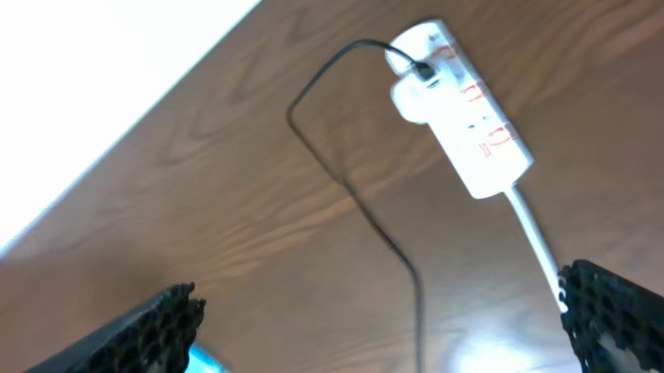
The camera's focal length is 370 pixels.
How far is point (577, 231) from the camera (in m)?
0.364
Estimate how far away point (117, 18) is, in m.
0.485
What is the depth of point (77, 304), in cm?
74.2
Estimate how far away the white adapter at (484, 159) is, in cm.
39.5
